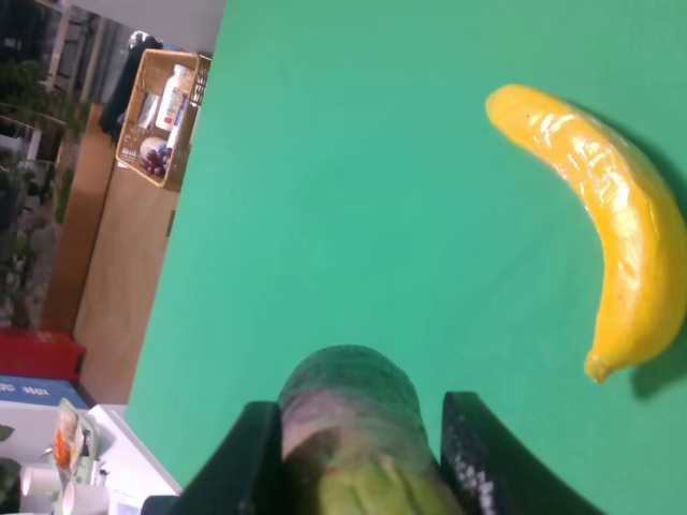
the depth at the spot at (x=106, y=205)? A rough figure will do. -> about 2.56 metres
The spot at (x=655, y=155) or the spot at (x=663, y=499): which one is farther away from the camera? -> the spot at (x=655, y=155)
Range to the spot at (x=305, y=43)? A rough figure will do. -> about 0.62 metres
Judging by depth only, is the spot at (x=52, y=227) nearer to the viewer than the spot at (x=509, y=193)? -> no
